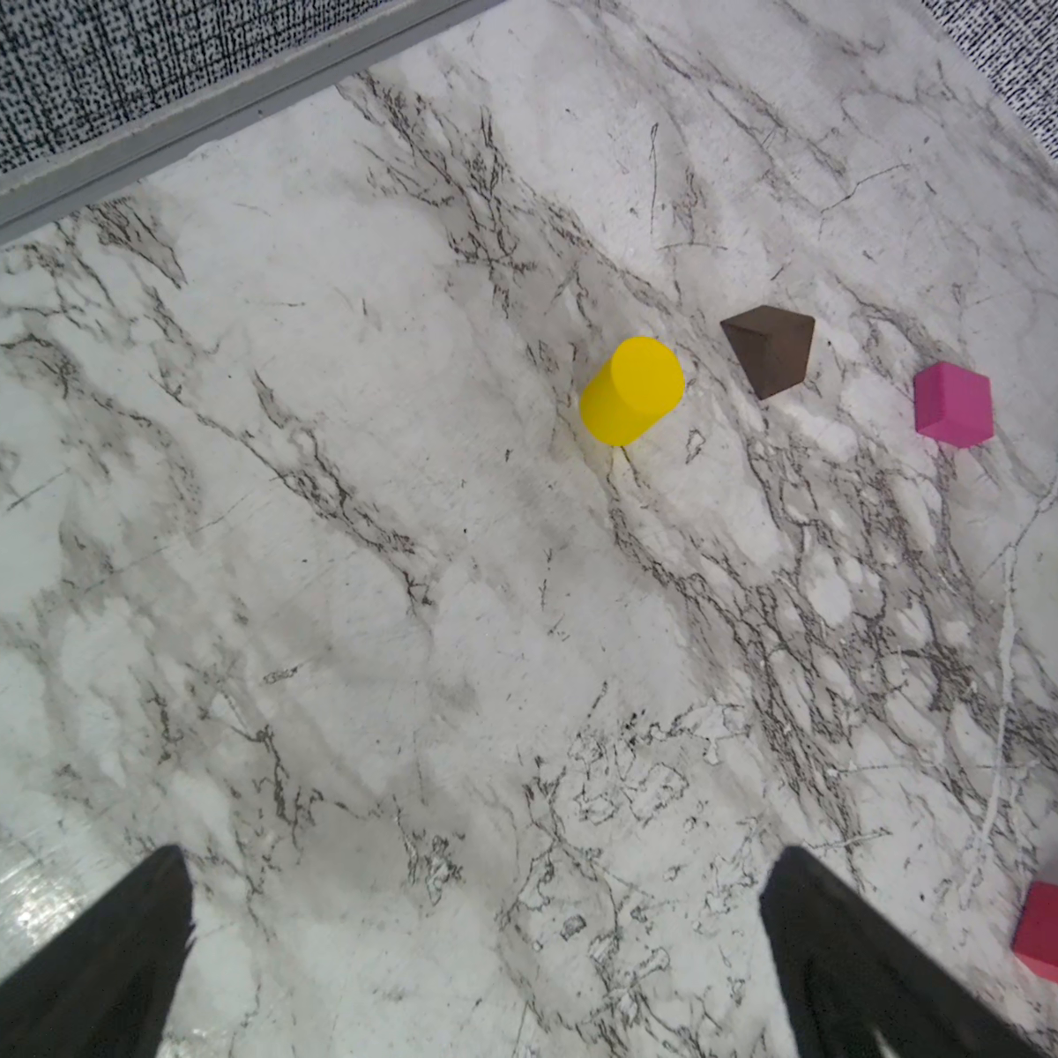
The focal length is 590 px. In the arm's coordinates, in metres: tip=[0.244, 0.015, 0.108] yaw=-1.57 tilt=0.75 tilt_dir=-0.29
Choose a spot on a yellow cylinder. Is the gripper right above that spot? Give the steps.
Yellow cylinder: at (631, 389)
Going straight down, the gripper lands at: (388, 791)
Error right in the picture ≈ 0.081 m
Error up in the picture ≈ 0.130 m
Picture right, in the arm's axes = (cos(yaw), sin(yaw)) = (cos(-1.57), sin(-1.57)) = (0.001, -1.000)
Picture up, in the arm's axes = (-sin(yaw), cos(yaw)) = (1.000, 0.001)
Move = error right * picture right + error up * picture up = 0.081 * (0.001, -1.000) + 0.130 * (1.000, 0.001) = (0.130, -0.081) m
Goal = tip + move = (0.244, 0.015) + (0.130, -0.081) = (0.374, -0.066) m
Distance to move = sqrt(0.130^2 + (-0.081)^2) = 0.153 m
Lined up (within 0.02 m)? 0.153 >= 0.02, so no
